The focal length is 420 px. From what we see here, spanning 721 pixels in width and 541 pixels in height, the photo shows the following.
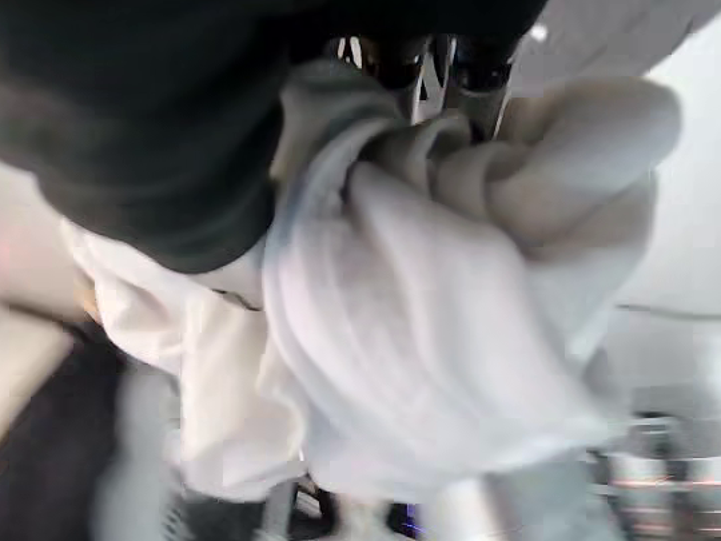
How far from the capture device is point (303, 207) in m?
0.10

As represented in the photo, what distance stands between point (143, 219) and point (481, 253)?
68 mm

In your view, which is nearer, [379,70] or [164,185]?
[164,185]

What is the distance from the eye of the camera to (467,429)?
9.3 cm

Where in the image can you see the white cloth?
(445, 309)

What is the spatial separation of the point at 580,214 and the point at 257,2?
0.08 m

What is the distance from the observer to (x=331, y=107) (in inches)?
4.05

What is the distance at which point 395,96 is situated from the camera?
137 mm

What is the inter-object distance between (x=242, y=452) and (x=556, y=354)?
0.285 ft

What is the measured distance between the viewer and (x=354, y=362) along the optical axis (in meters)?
0.09

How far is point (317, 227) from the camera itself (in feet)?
0.32

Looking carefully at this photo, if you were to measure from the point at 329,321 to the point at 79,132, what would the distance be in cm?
5.7

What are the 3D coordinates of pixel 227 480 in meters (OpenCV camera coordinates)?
(-0.039, 0.062, 0.120)

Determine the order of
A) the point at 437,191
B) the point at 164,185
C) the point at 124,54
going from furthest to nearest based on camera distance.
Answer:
the point at 437,191, the point at 164,185, the point at 124,54

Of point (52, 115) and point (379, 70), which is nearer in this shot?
point (52, 115)

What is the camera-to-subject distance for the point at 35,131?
0.06 metres

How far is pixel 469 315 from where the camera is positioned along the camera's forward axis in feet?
0.29

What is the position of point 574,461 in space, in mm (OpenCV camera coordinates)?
(115, 103, 232)
